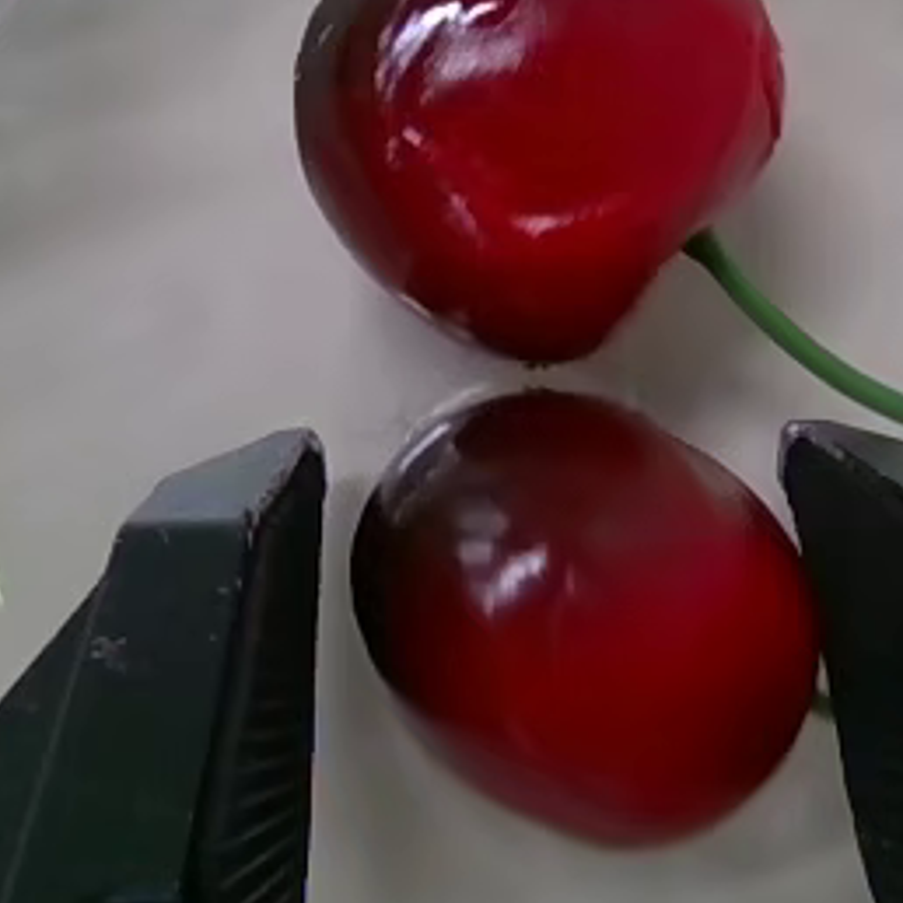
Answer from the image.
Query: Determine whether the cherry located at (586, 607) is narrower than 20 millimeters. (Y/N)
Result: N
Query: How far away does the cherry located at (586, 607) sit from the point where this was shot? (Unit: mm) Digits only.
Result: 82
